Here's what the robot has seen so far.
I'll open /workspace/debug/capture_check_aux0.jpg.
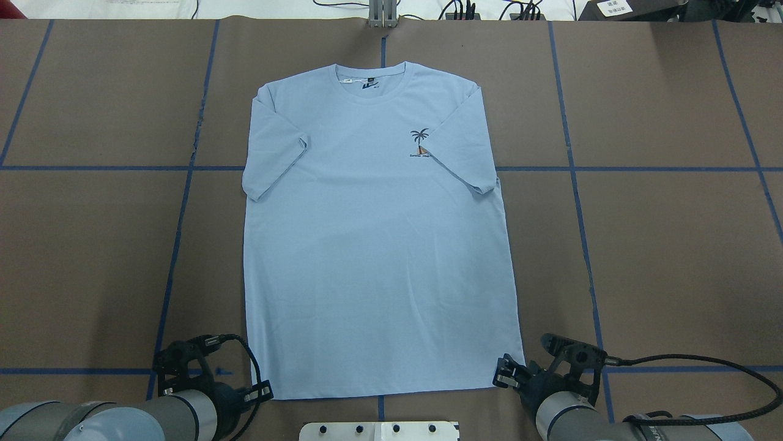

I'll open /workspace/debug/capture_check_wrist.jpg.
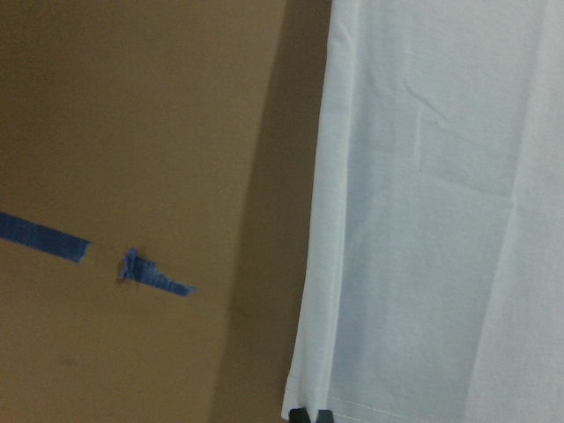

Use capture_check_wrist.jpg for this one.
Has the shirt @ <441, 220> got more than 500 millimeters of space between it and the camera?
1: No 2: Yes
1
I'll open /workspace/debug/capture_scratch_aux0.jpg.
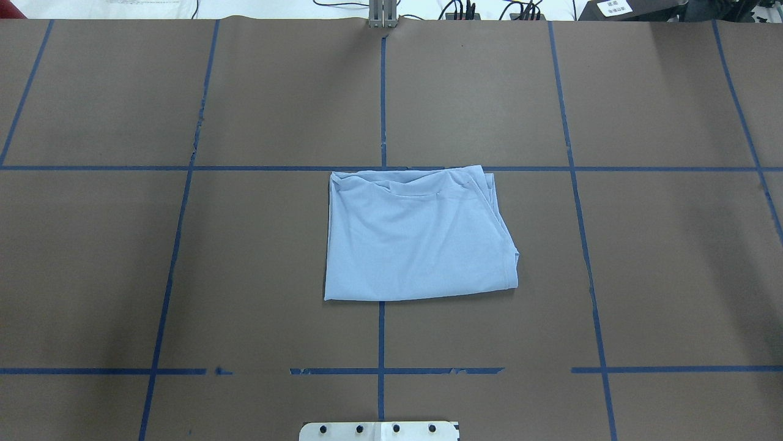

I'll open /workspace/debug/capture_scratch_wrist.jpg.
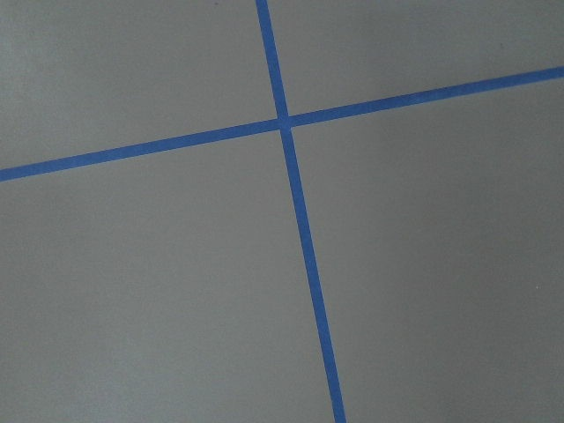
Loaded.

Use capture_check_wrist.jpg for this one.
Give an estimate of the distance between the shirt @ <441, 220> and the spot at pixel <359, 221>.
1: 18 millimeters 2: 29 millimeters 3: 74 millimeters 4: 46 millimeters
4
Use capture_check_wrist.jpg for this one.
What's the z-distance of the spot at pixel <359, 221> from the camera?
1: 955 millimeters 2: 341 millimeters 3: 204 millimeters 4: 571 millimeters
3
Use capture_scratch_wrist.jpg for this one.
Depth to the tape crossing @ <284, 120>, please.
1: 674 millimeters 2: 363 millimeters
2
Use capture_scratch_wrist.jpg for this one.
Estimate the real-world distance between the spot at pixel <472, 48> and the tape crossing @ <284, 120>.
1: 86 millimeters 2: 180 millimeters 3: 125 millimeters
2
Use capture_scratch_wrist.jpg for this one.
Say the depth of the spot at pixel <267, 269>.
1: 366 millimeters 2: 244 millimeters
1
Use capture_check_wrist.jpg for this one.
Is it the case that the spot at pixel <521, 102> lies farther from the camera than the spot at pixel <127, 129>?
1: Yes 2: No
1
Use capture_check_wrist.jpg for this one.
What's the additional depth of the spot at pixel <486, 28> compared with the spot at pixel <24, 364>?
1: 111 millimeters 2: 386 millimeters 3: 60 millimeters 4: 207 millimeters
3
